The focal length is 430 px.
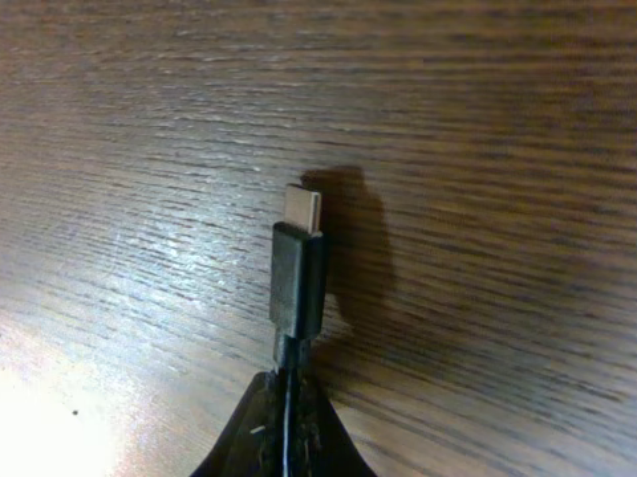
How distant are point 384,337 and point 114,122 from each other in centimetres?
7.1

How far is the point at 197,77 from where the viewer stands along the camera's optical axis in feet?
0.243

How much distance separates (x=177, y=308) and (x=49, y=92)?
0.059 metres

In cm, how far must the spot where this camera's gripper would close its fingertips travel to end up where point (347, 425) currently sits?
1.4

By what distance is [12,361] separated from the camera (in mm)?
193

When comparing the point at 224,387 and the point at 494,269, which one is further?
the point at 224,387

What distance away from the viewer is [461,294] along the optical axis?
69 mm

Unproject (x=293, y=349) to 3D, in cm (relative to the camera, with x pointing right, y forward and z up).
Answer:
(-0.5, 8.2, -2.1)

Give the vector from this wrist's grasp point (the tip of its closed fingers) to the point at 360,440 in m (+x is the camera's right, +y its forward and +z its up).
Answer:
(0.015, 0.001, -0.010)

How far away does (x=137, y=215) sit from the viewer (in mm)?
99

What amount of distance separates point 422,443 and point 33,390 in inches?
7.59

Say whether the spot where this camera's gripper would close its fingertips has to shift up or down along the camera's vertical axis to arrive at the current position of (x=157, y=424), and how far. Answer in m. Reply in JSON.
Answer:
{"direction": "down", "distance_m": 0.029}

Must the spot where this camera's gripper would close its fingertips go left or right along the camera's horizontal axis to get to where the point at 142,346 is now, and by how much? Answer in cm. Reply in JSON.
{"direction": "left", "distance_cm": 4.6}

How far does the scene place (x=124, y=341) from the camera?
129mm

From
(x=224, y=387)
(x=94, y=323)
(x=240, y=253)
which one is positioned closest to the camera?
(x=240, y=253)

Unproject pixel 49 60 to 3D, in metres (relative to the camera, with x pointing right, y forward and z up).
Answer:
(-0.059, 0.090, 0.039)

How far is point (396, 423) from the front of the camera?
0.089 meters

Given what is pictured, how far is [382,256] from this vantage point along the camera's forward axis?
0.072 m

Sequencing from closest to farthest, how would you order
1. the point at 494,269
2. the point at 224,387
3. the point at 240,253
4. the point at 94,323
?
1. the point at 494,269
2. the point at 240,253
3. the point at 224,387
4. the point at 94,323

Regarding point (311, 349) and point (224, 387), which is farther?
point (224, 387)

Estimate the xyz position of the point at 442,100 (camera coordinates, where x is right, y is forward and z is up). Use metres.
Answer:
(0.016, 0.058, 0.018)

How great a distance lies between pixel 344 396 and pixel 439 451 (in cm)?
2.1

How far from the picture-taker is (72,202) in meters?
0.110

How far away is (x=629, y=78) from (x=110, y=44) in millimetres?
83

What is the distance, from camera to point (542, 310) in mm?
64

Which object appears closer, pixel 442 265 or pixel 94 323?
pixel 442 265
